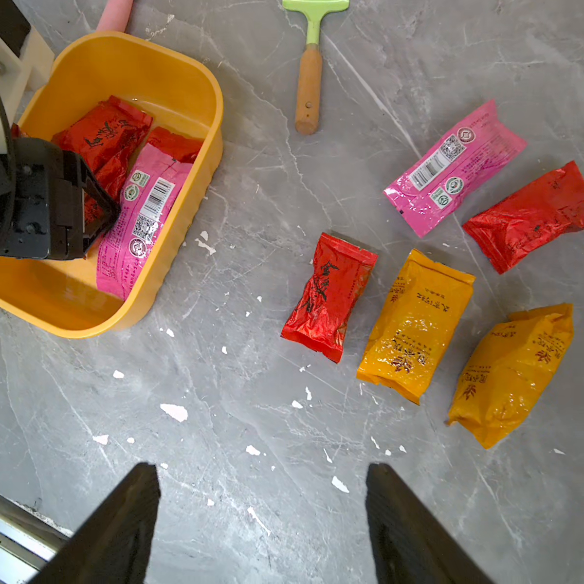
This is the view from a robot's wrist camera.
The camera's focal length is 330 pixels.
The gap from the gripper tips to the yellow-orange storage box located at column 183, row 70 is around 319 mm.
